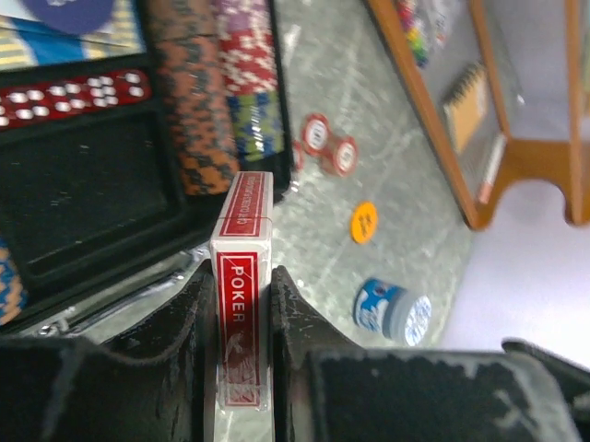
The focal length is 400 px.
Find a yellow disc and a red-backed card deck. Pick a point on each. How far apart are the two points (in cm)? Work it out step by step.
Yellow disc: at (365, 214), depth ≈ 46.2 cm
Red-backed card deck: at (241, 243), depth ≈ 11.7 cm
Offset in the image plane ≈ 12.4 cm
Depth offset = 46.2 − 11.7 = 34.5 cm
Total distance = √(offset in the image plane² + depth offset²) = √(12.4² + 34.5²) = 36.7 cm
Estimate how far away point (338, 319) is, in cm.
47.1
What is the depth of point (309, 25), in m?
0.34
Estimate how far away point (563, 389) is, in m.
0.24
